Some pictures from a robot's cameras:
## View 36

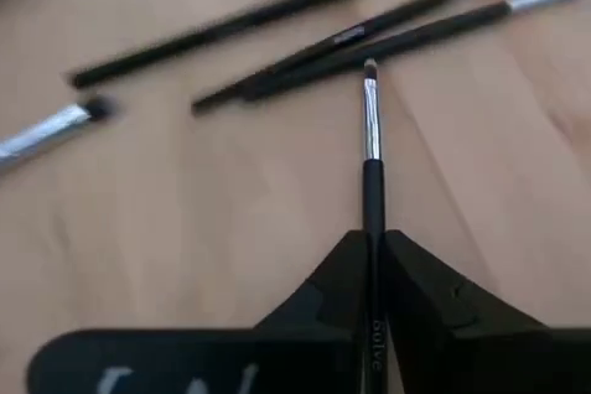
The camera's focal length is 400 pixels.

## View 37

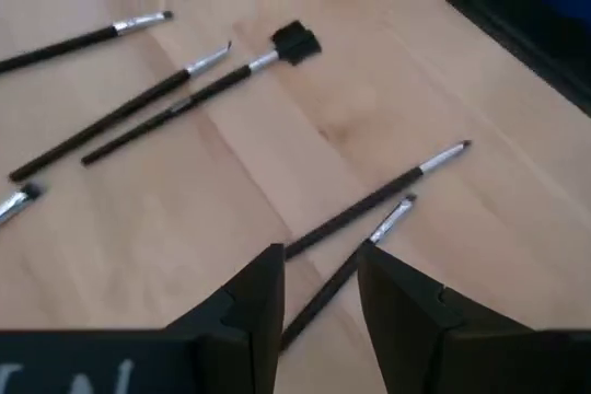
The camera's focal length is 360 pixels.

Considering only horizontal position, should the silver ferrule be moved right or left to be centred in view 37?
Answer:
Left
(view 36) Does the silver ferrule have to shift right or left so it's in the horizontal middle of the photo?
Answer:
Right
